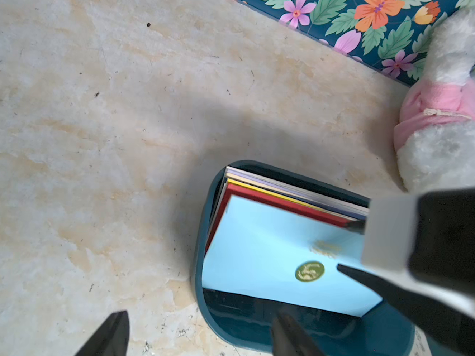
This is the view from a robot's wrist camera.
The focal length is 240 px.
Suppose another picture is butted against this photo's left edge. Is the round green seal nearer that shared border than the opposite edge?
no
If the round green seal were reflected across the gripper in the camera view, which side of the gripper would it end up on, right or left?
left
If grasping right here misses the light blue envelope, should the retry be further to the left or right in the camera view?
right
